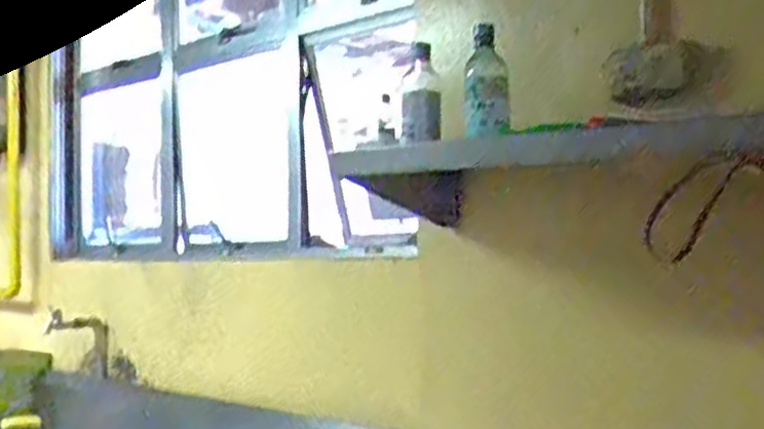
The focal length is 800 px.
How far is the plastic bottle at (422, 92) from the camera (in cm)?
131.7
